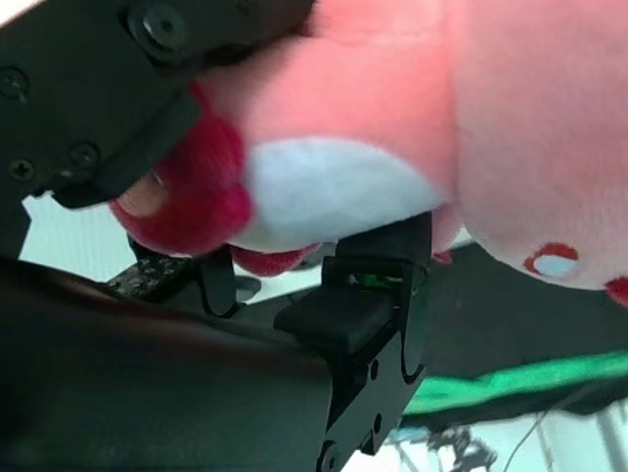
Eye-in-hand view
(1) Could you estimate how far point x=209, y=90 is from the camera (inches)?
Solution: approx. 3.6 inches
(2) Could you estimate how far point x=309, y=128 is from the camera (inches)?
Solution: approx. 3.5 inches
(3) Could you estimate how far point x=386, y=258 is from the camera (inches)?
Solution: approx. 4.7 inches
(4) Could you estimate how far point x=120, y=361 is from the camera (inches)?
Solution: approx. 2.4 inches
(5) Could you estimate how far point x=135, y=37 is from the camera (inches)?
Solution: approx. 2.9 inches
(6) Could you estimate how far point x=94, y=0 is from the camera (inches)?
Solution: approx. 2.8 inches
